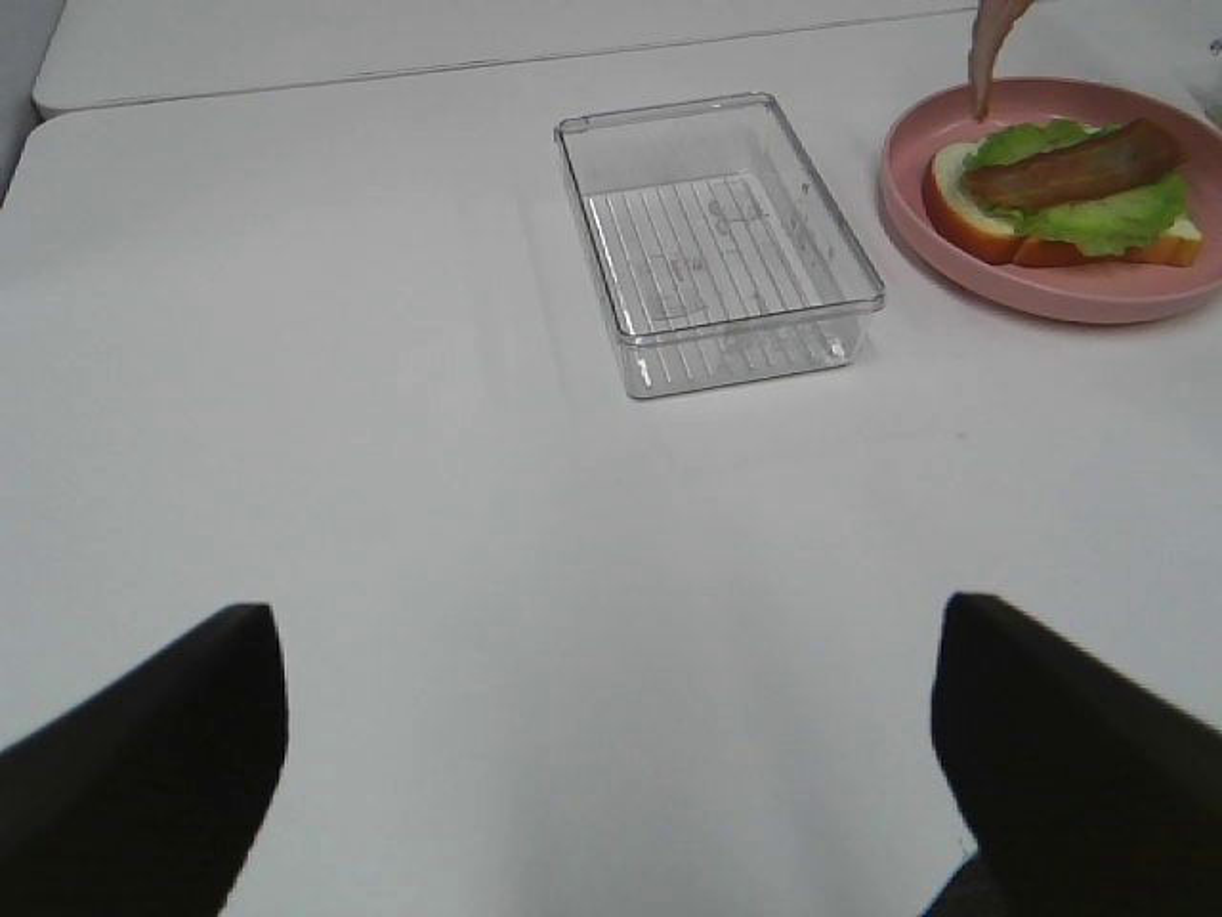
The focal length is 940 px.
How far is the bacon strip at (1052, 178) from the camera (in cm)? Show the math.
Real size ≈ 10.9 cm
Edge pixels: (984, 200), (1175, 140)
Size in the image = √((1175 - 984)² + (200 - 140)²) = 200 px
Distance = focal length × real size / size in the image = 940 × 10.9 / 200 = 51.2 cm
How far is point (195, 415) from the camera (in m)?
0.472
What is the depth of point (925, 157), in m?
0.590
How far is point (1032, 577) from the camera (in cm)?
40.6
